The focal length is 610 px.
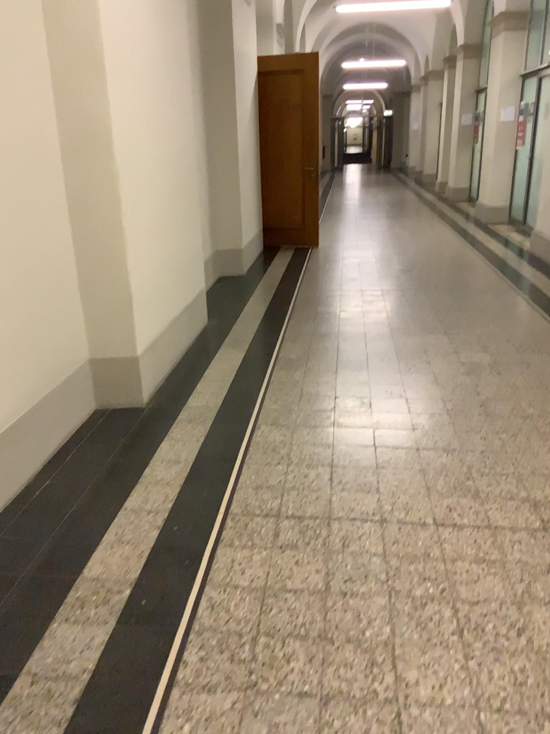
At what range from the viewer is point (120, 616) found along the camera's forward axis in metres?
1.90

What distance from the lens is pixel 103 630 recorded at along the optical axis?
184cm

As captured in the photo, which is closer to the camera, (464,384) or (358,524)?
(358,524)

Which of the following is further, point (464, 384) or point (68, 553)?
point (464, 384)

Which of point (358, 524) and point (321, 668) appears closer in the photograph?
point (321, 668)

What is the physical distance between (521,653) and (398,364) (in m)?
2.34

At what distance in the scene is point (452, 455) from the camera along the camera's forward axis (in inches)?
112

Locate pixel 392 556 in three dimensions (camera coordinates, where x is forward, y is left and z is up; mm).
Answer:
(2160, -421, -699)

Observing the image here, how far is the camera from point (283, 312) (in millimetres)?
4887

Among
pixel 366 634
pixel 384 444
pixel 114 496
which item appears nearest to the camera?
pixel 366 634

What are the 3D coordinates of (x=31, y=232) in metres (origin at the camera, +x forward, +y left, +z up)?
(2.67, 1.06, 0.56)

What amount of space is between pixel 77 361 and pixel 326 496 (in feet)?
4.92

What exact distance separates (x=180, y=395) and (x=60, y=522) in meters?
1.29

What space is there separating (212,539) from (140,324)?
1588mm

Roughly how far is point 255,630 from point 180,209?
9.97 ft

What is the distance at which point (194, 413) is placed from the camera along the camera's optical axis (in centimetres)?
332

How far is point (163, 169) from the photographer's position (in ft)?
12.1

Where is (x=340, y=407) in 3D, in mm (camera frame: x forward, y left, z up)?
(3350, -369, -265)

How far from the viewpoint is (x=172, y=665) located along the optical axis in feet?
5.64

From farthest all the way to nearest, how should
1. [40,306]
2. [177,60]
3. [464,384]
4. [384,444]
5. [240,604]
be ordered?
[177,60], [464,384], [384,444], [40,306], [240,604]

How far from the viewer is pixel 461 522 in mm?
2344

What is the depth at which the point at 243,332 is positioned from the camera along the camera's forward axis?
178 inches

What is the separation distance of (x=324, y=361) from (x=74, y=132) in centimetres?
199
